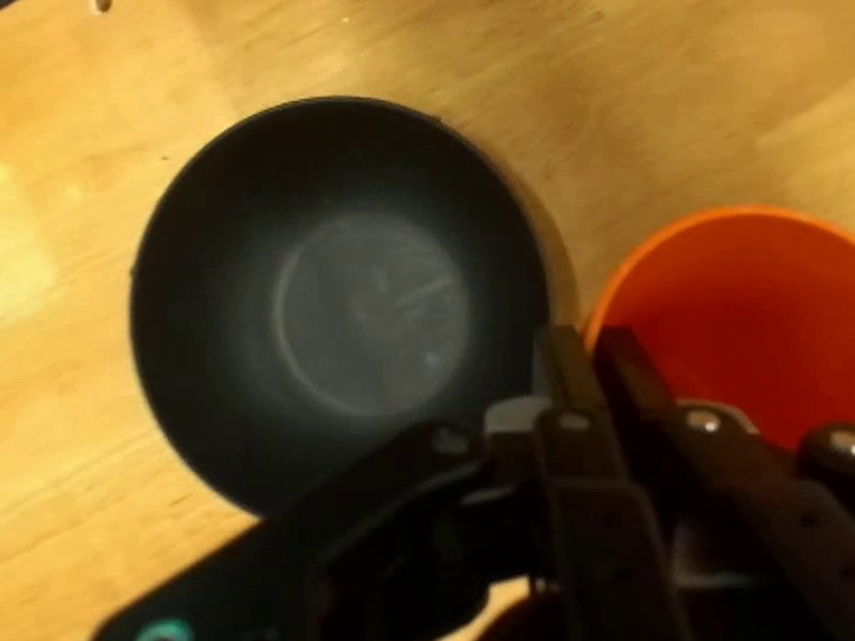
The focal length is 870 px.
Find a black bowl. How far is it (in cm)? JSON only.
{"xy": [339, 278], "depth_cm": 40.7}
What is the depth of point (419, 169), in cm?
37.1
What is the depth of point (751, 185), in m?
0.377
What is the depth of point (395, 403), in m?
0.405
